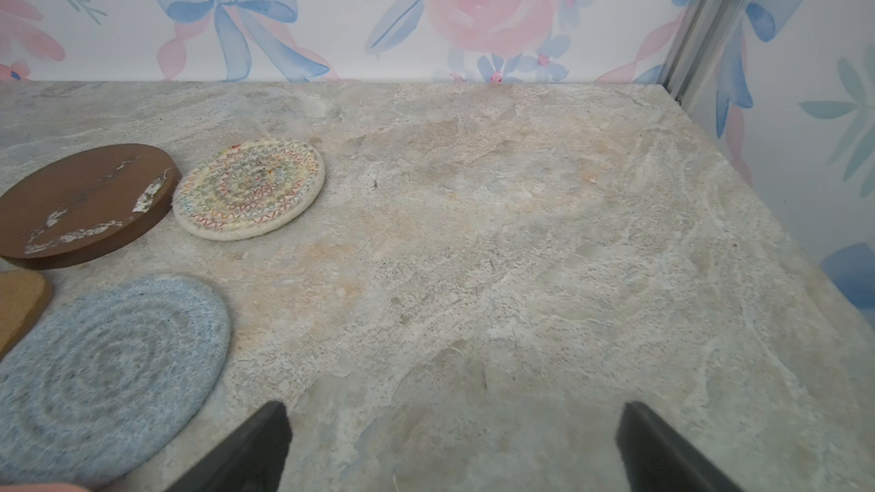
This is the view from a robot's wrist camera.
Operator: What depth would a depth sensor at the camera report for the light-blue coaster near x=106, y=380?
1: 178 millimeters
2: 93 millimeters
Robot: 1: 178 millimeters
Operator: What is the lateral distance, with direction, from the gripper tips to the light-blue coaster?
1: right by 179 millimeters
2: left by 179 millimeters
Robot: 2: left by 179 millimeters
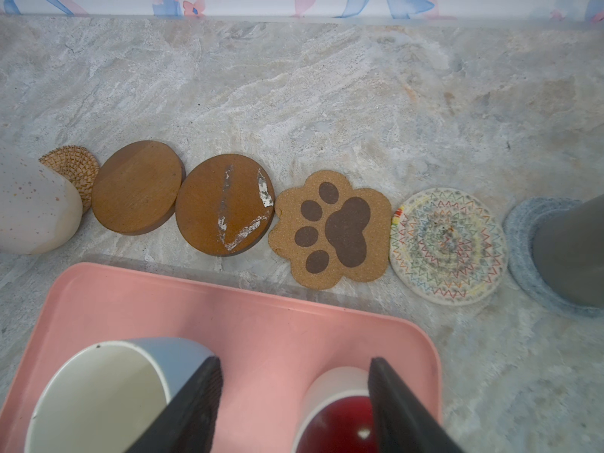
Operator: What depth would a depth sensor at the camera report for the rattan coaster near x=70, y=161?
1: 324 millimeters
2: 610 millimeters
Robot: 1: 324 millimeters
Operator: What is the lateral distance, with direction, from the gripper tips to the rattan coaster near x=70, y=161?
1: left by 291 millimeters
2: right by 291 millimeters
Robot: 1: left by 291 millimeters
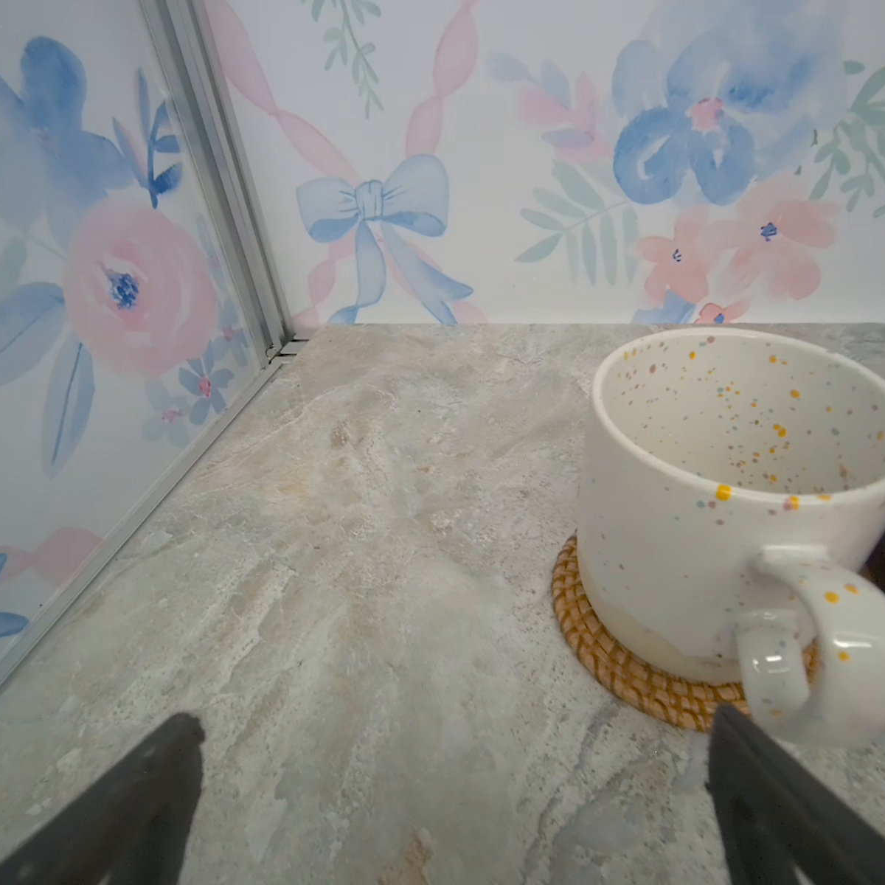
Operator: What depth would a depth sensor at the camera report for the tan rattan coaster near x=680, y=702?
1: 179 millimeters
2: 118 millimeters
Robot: 1: 179 millimeters
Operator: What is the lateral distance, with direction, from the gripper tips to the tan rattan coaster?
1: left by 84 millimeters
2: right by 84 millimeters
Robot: 2: right by 84 millimeters
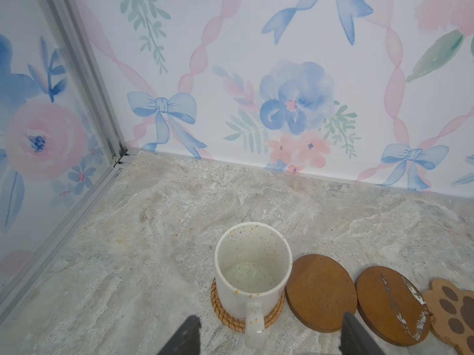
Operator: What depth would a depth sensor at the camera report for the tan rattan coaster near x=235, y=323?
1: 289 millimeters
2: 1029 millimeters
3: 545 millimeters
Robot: 1: 289 millimeters
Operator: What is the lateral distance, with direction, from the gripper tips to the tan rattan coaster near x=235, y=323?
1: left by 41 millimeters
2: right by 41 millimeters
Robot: 1: left by 41 millimeters
